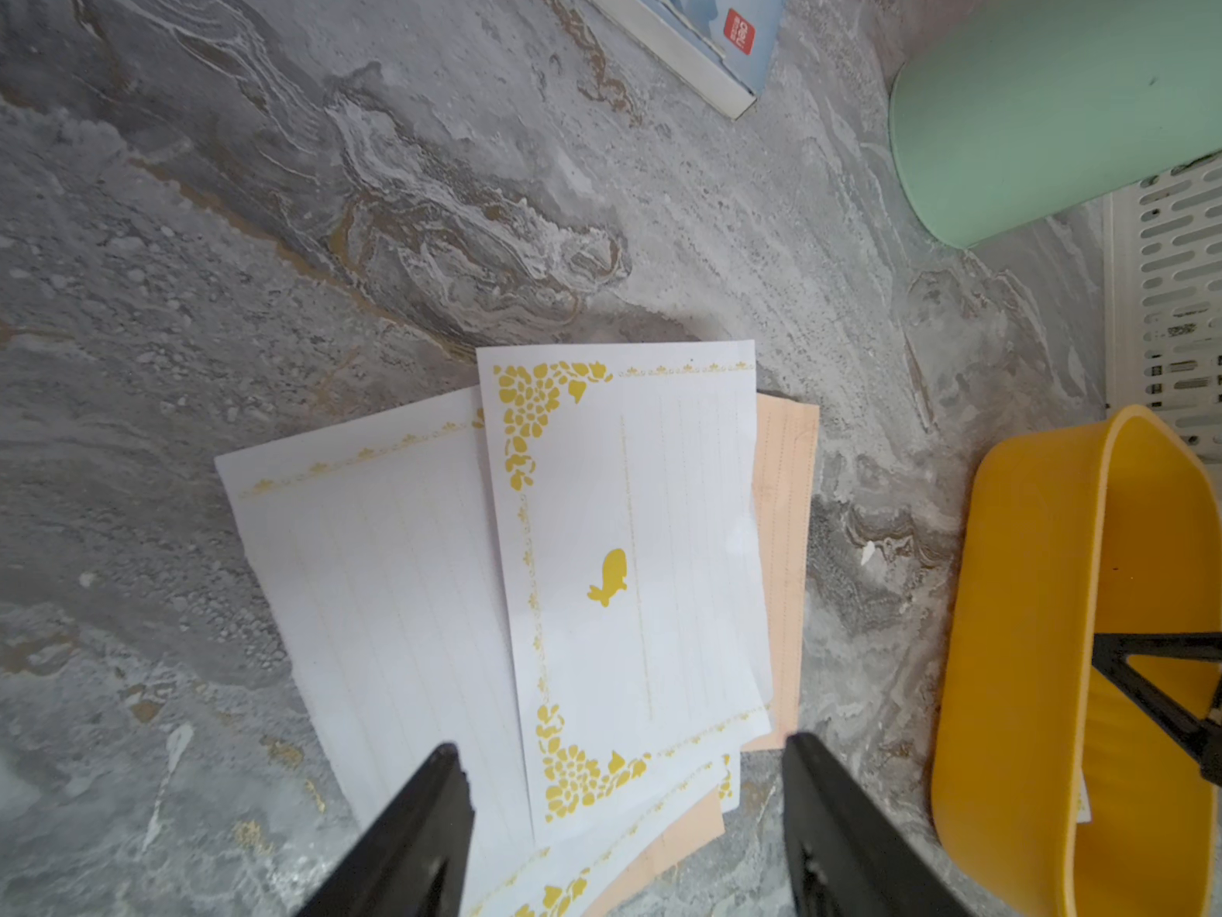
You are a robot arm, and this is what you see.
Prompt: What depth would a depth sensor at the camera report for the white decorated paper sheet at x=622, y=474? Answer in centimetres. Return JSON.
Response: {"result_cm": 17.9}

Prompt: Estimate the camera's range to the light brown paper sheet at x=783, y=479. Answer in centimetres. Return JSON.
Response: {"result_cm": 22.7}

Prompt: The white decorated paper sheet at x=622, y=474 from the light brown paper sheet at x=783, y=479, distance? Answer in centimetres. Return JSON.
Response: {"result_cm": 8.4}

